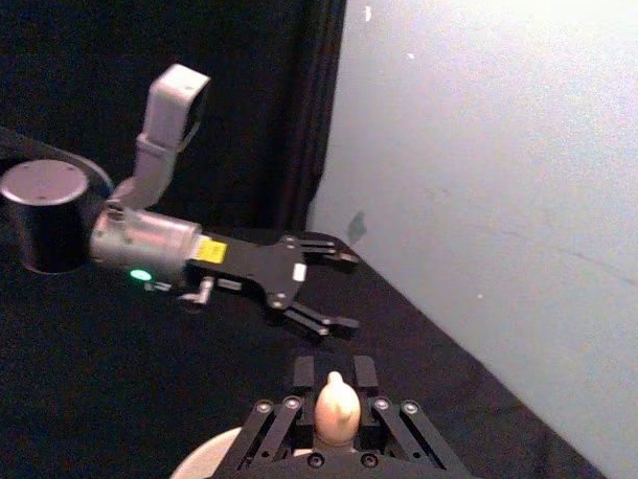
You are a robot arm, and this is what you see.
> Give me the depth of the spot at x=610, y=309. Tell me briefly.
39.3 cm.
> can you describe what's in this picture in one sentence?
a gripper holds a small pale, rounded object with a knob on top, while another robot arm with an open gripper sits over a black surface next to a light-coloured wall.
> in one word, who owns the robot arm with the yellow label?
unknown
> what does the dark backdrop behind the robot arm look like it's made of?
black fabric
> For this image, determine the depth of the point at x=337, y=409. Tell me briefly.
Approximately 13.2 cm.
